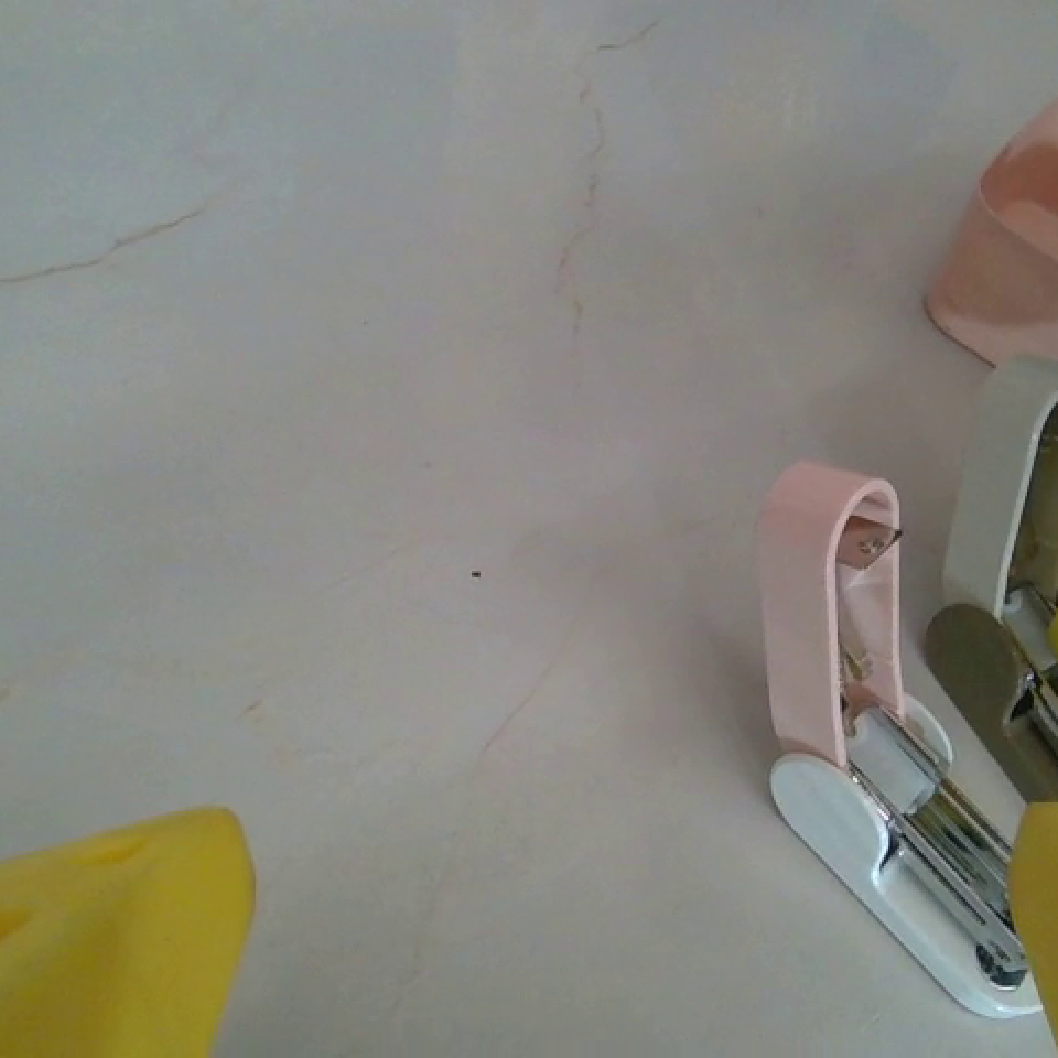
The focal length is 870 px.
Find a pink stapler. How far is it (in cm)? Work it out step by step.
Location: (862, 787)
Opposite edges: (771, 784), (941, 730)
Size in pixels = √((941 − 771)² + (784 − 730)²) = 178 px
Actual size ≈ 3.5 cm
Depth = focal length × actual size / size in pixels = 870 × 3.5 / 178 = 17.1 cm
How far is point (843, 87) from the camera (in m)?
0.379
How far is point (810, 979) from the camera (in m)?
0.161
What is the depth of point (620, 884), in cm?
16.3
